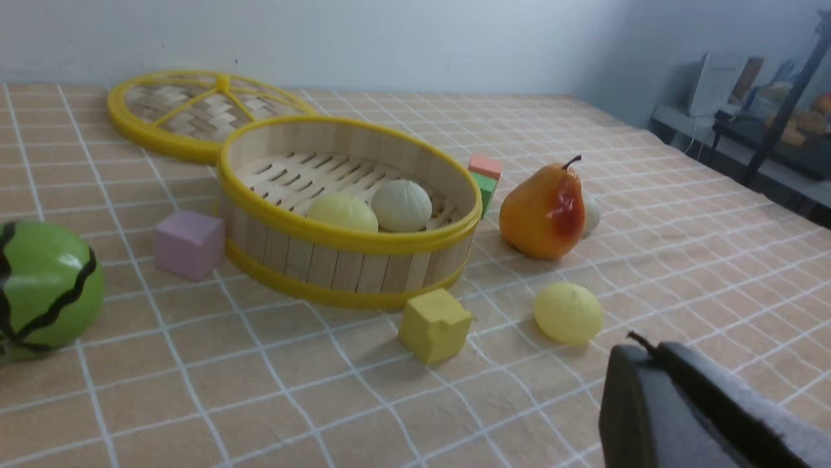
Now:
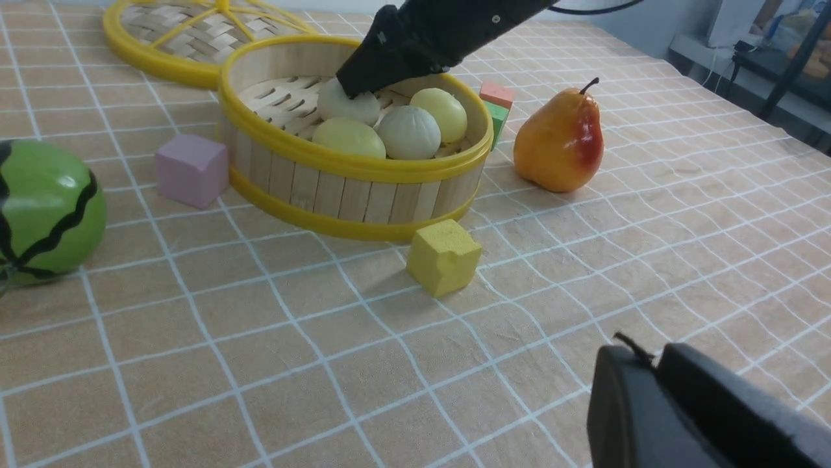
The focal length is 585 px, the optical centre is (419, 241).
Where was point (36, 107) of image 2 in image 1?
[39, 184]
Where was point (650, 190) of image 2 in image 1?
[636, 256]
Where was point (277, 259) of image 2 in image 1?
[270, 329]
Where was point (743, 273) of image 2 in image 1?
[730, 337]
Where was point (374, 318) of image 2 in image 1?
[365, 387]
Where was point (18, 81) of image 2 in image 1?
[23, 159]
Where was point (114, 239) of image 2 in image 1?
[111, 312]
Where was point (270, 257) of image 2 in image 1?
[263, 327]
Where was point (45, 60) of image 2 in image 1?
[50, 139]
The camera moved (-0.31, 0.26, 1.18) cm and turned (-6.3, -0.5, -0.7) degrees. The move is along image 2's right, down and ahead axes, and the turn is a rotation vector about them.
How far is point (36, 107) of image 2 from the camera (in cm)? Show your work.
In image 1: (39, 184)
Lens distortion: small
Without the rotation = (39, 184) rotated by (6.3, 0.5, 0.7) degrees = (41, 114)
Disparity in y = 114 - 107 = 7 px, too small to triangulate
Estimated depth ≈ 46.1 cm
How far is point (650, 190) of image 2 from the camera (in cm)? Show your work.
In image 1: (636, 256)
Lens distortion: small
Without the rotation = (636, 256) rotated by (6.3, 0.5, 0.7) degrees = (643, 194)
Disparity in x = 643 - 650 = -7 px, too small to triangulate
Estimated depth ≈ 62.6 cm
